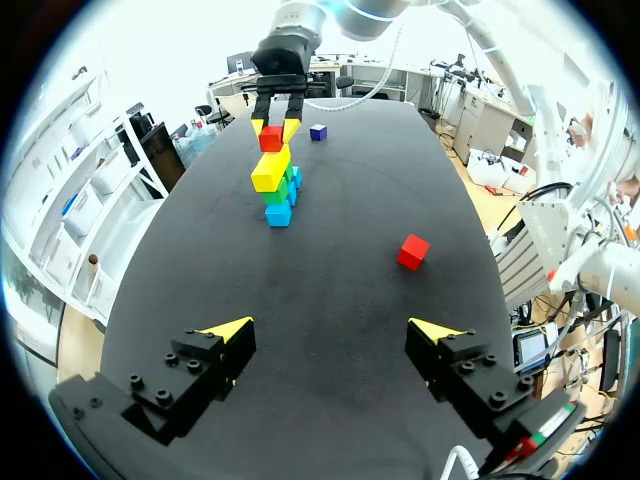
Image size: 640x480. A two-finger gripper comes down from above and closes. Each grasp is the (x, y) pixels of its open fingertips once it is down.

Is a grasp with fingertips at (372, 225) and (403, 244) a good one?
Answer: No

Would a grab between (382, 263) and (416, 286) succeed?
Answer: No

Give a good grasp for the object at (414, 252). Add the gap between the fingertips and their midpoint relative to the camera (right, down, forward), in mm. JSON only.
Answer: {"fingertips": [[396, 245], [427, 266]], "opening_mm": 52, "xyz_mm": [111, 15, 270]}

